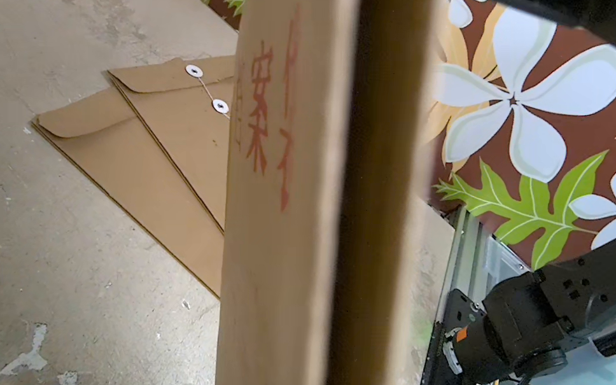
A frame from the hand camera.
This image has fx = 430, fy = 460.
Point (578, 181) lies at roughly 67.9 cm from the camera.
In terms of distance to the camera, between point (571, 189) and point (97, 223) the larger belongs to point (571, 189).
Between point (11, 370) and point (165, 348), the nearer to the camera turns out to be point (11, 370).
